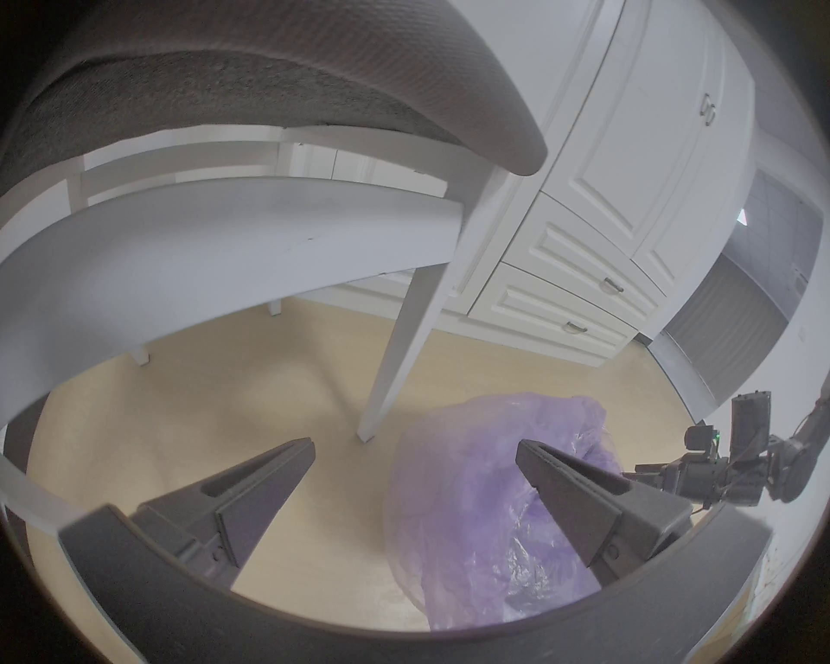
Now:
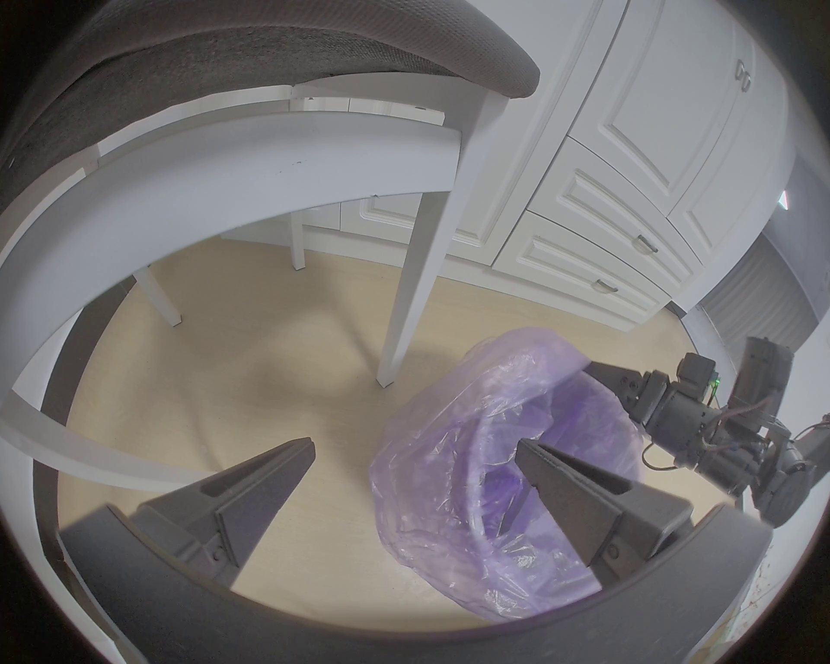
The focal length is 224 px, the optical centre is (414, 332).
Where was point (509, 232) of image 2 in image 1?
[484, 283]
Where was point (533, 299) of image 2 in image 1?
[507, 344]
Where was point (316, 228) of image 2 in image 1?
hidden
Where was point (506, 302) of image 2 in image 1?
[482, 348]
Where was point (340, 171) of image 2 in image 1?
[353, 250]
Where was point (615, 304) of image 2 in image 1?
[585, 343]
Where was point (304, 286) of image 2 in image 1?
[281, 333]
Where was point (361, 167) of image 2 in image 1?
[373, 246]
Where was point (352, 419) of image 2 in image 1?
[334, 477]
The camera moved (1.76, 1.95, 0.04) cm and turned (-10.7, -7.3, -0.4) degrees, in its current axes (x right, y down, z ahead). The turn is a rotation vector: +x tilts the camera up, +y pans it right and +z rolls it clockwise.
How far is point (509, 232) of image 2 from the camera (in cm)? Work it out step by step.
Same point in image 1: (484, 283)
Lens distortion: too large to triangulate
Estimated depth ≈ 48.4 cm
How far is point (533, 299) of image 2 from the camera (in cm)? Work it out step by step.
Same point in image 1: (507, 344)
Lens distortion: too large to triangulate
Estimated depth ≈ 67.6 cm
